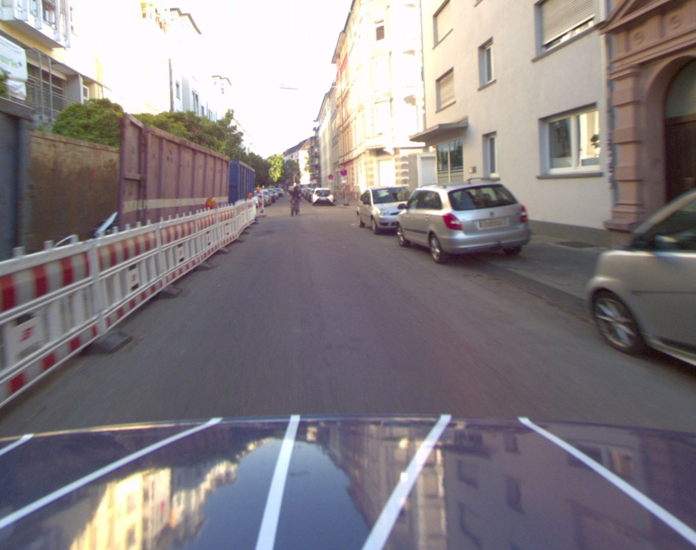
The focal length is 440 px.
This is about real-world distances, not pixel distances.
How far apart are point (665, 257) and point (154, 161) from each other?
6.81 m

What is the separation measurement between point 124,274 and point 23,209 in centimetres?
154

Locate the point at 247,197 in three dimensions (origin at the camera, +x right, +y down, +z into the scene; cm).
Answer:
(-430, -322, 1807)

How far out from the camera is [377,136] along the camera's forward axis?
31.5 metres

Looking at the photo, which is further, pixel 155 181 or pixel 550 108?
pixel 550 108

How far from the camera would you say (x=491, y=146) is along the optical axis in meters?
14.3

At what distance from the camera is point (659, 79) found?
24.3ft

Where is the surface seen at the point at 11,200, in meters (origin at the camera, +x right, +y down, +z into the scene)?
(-3.03, -0.64, 3.62)

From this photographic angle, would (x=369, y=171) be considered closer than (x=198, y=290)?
No

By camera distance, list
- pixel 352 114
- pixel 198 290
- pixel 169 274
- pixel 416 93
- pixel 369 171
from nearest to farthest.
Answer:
1. pixel 169 274
2. pixel 198 290
3. pixel 416 93
4. pixel 369 171
5. pixel 352 114

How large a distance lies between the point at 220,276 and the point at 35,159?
13.3 ft

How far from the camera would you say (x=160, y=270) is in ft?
21.4

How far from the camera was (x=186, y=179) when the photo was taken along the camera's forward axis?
892 centimetres

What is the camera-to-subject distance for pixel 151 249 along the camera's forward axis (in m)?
6.22

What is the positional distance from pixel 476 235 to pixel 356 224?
10913 millimetres

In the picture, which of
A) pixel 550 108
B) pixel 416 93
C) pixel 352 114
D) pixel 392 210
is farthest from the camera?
pixel 352 114

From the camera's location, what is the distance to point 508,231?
318 inches

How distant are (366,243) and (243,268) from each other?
4530mm

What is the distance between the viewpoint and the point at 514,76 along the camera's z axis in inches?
467

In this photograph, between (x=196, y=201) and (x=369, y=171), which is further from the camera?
(x=369, y=171)

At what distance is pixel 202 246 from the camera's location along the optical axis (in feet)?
29.9

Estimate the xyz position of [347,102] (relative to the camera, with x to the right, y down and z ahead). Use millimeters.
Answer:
(-127, -18889, 46811)

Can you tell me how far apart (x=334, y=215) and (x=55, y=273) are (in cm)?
2006
